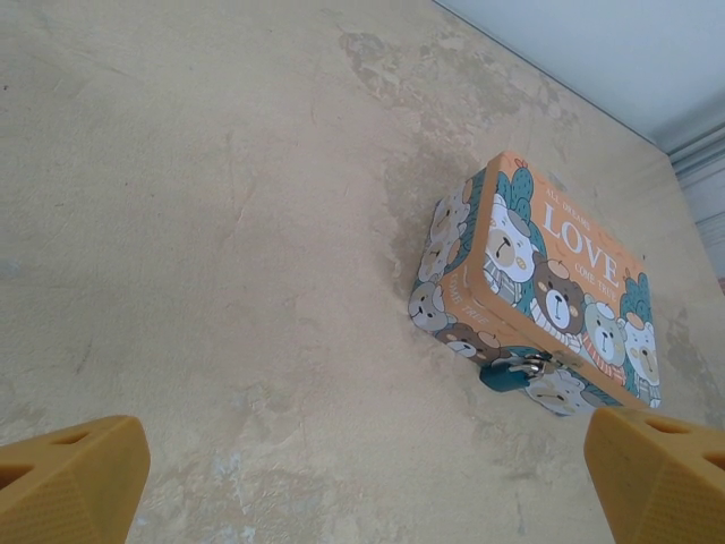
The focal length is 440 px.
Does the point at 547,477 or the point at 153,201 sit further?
the point at 547,477

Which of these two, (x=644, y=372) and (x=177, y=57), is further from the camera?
(x=644, y=372)

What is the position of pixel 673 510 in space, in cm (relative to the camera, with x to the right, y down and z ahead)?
(5.0, 3.8, 6.9)

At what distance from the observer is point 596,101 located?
2.500ft

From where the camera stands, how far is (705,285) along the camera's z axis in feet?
2.058

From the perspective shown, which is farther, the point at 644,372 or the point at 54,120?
the point at 644,372

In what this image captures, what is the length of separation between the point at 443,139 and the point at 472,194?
4.38 inches

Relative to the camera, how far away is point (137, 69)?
26.3 centimetres

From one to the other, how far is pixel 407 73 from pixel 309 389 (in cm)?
31.6

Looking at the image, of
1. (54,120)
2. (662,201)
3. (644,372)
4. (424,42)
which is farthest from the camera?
(662,201)

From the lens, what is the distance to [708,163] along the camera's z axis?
766mm

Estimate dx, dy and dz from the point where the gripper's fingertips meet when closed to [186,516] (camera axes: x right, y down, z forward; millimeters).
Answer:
(-76, 74, 99)

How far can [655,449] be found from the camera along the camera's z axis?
0.073m

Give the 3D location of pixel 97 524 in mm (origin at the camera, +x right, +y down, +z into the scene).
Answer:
(-47, 46, 79)

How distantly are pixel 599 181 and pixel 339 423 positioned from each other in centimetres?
49.5

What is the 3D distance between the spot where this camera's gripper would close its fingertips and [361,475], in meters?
0.169

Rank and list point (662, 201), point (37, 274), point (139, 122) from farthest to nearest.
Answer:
point (662, 201) > point (139, 122) > point (37, 274)

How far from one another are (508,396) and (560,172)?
0.305 m

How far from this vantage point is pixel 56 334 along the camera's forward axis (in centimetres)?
19.1

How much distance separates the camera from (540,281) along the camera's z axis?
0.276 meters

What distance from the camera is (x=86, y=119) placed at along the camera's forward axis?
0.235 m

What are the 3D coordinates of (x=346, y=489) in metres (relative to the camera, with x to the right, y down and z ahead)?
(-0.006, 0.118, 0.236)

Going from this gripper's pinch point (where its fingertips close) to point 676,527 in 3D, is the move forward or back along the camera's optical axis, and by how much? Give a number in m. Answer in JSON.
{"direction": "back", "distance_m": 0.025}

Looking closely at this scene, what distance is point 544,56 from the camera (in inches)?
26.58

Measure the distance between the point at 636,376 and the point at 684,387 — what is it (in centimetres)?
25.9

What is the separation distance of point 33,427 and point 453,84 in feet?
1.461

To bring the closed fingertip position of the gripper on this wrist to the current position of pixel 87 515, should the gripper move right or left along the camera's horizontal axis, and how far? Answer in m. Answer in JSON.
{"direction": "left", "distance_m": 0.048}
